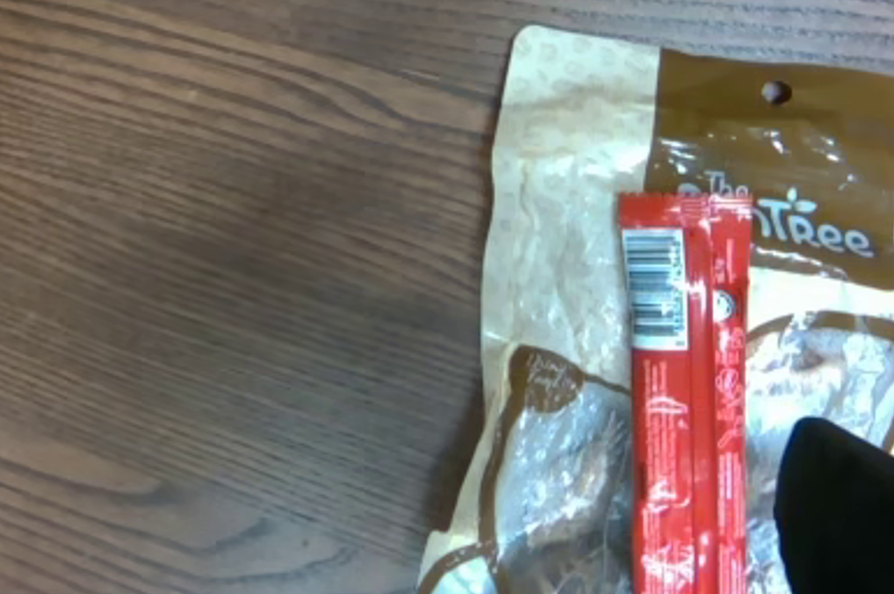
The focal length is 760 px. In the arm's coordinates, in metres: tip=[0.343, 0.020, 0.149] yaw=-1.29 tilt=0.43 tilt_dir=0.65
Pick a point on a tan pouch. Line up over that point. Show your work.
Tan pouch: at (892, 168)
Spot straight below the gripper: (443, 270)
Gap right in the image ≈ 0.128 m
Gap up in the image ≈ 0.035 m
Image right, in the arm's axes = (cos(yaw), sin(yaw)) = (cos(-1.29), sin(-1.29)) = (0.277, -0.961)
Image up, in the arm's axes = (-sin(yaw), cos(yaw)) = (0.961, 0.277)
Move = gap right · image right + gap up · image up = 0.128 · (0.277, -0.961) + 0.035 · (0.961, 0.277) = (0.069, -0.113) m
Target = tip + move = (0.343, 0.020) + (0.069, -0.113) = (0.412, -0.093) m
Length of the move = √(0.069² + (-0.113)²) = 0.132 m
Lined up before moving (within 0.02 m)? 0.132 ≥ 0.02, so no
